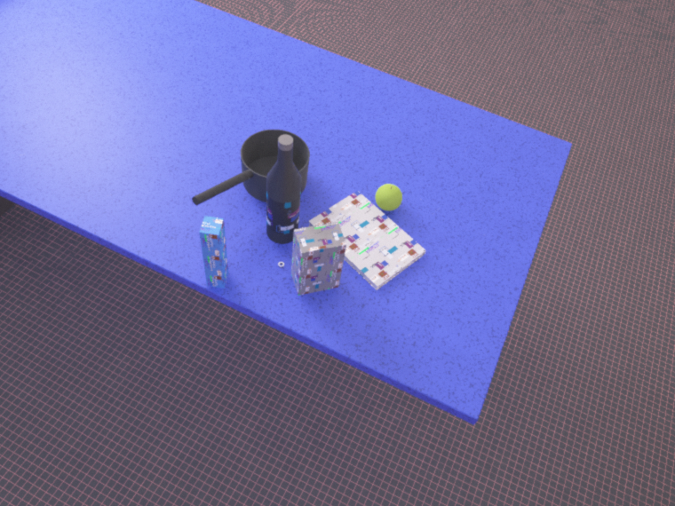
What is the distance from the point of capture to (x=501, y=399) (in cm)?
209.2

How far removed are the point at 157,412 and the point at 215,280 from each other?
85.2cm

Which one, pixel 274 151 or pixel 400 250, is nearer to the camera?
pixel 400 250

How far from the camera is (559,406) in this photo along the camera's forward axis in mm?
2098

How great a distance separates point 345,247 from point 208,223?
28.1 cm

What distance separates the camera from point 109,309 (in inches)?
84.54

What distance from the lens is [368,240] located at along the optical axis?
1.423 m

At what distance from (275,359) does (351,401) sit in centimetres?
30.3

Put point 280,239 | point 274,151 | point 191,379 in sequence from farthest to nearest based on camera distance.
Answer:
point 191,379
point 274,151
point 280,239

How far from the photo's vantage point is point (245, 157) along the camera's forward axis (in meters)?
1.503

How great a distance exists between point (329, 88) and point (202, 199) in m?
0.647

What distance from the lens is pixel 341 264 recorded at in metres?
1.279

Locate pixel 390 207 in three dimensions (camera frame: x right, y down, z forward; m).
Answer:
(0.131, -0.113, 1.469)

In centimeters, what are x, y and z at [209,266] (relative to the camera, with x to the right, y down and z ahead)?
(-27.2, 2.9, 126.1)

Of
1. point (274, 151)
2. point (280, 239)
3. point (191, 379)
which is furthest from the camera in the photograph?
point (191, 379)

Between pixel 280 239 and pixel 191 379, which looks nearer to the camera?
pixel 280 239

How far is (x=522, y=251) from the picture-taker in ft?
4.825

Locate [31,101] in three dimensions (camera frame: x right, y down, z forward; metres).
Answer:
(-0.830, -0.411, 1.610)

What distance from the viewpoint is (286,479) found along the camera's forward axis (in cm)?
186.2

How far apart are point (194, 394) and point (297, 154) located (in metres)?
0.940

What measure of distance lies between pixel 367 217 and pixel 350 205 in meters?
0.054

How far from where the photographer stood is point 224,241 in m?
1.237
